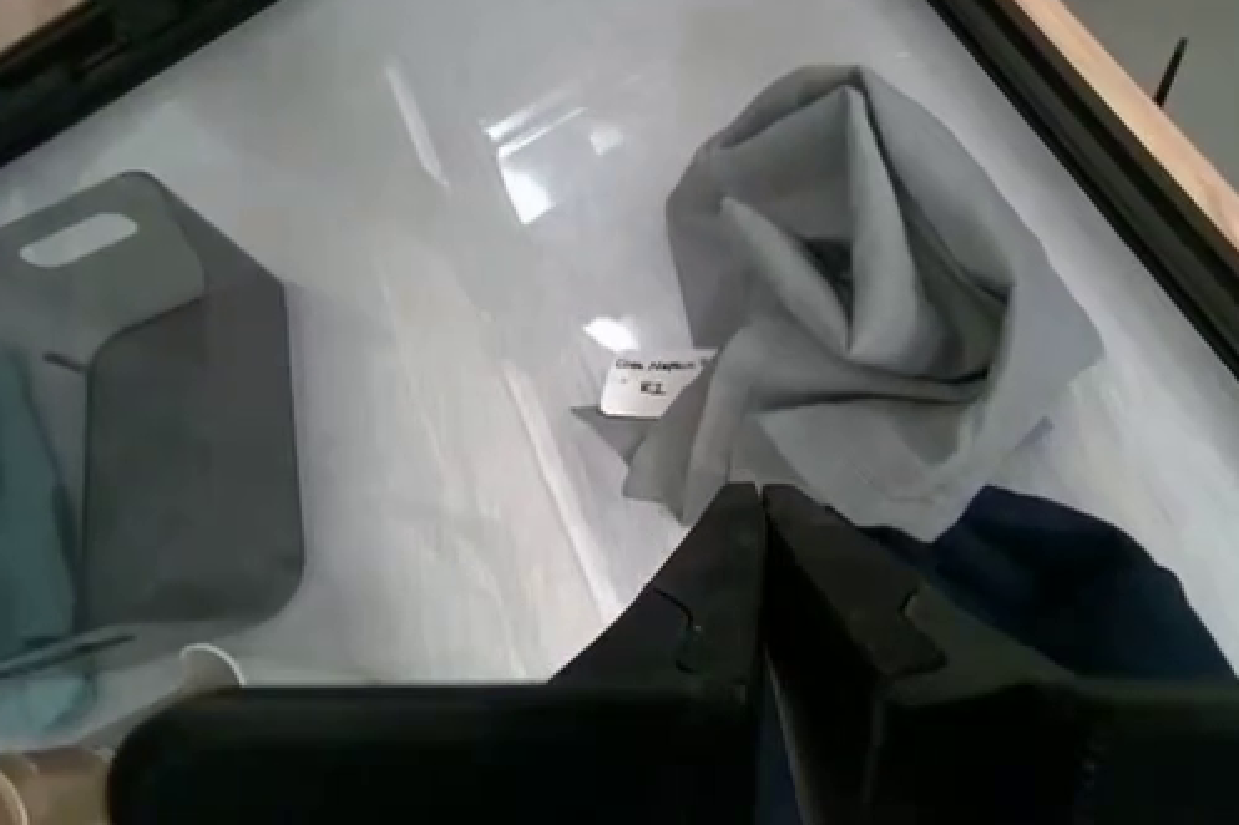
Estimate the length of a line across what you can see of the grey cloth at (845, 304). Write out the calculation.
True size ≈ 16.2 cm
Edges: (682, 280), (1098, 343)
Size in pixels = sqrt((1098 - 682)^2 + (343 - 280)^2) = 421 px
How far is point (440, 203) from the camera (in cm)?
40.6
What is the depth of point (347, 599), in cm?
34.6
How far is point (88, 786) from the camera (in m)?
0.240
